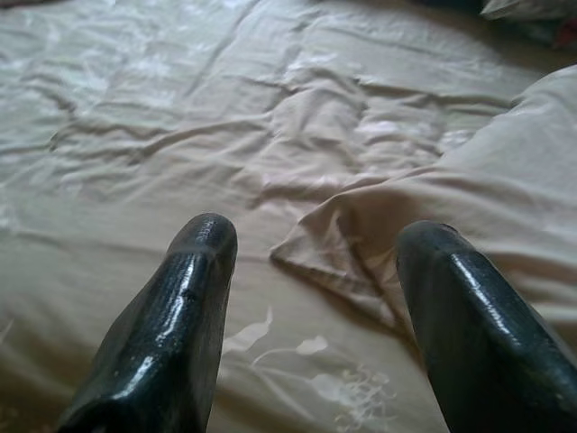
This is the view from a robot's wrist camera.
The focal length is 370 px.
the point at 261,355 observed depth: 33.0 centimeters
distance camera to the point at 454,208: 33.5 centimeters
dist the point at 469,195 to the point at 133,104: 48.9 centimeters
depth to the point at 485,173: 37.0 centimeters
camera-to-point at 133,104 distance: 55.9 centimeters
